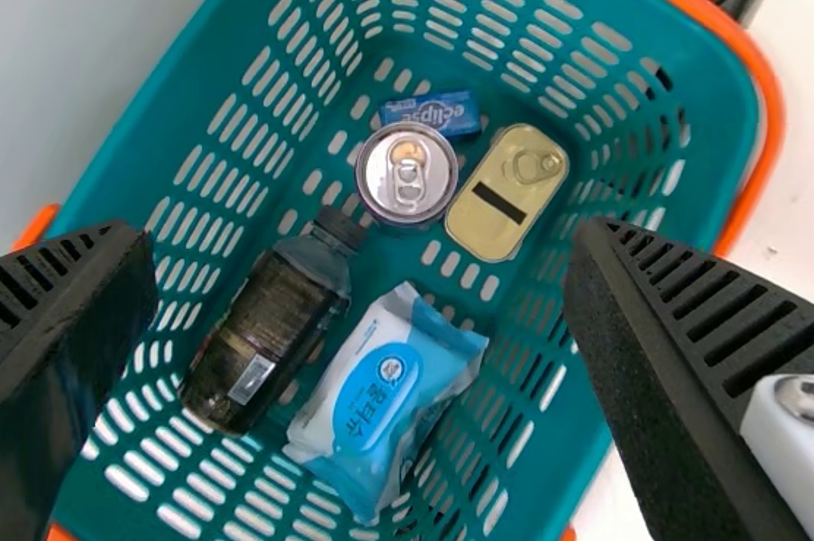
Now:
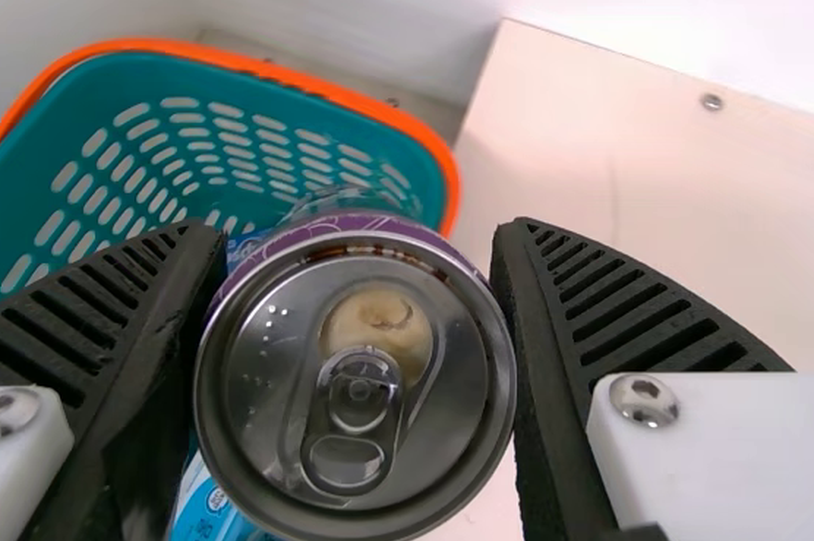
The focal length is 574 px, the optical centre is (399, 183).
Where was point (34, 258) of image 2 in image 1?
[238, 97]
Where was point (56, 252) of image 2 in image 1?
[255, 92]
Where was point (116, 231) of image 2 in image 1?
[306, 73]
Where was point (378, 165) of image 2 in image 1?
[636, 57]
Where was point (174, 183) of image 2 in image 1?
[362, 24]
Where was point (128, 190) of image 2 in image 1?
[325, 29]
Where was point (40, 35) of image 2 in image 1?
out of view
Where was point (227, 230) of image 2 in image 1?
[397, 87]
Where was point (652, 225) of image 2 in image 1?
out of view
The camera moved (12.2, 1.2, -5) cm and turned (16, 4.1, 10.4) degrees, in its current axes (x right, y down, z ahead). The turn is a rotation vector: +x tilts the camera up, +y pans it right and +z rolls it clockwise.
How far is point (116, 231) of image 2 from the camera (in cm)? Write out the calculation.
Same point in image 1: (306, 73)
Lens distortion: small
Corrected for the turn = (306, 73) rotated by (-16, -4.1, -10.4) degrees = (260, 256)
Parallax in x = 260 - 116 = 144 px
Pixels from centre = 260 - 399 = -139 px
Depth = (focal length * move right - pixels from centre * move ahead) / parallax = (574 * 12.2 - (-139) * (-5)) / 144 = (7002.8 - 695) / 144 = 6307.8 / 144 = 43.8 cm
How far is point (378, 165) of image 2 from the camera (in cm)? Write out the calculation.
Same point in image 1: (636, 57)
Lens distortion: small
Corrected for the turn = (636, 57) rotated by (-16, -4.1, -10.4) degrees = (572, 185)
Parallax in x = 572 - 378 = 194 px
Pixels from centre = 572 - 399 = 173 px
Depth = (focal length * move right - pixels from centre * move ahead) / parallax = (574 * 12.2 - 173 * (-5)) / 194 = (7002.8 - (-865)) / 194 = 7867.8 / 194 = 40.6 cm
